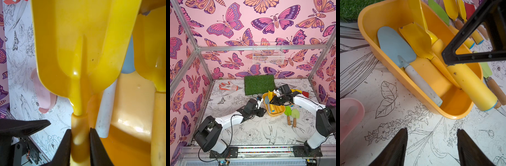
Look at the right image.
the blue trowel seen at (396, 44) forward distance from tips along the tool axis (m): 0.144
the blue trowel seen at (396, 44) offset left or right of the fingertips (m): 0.077 to the left
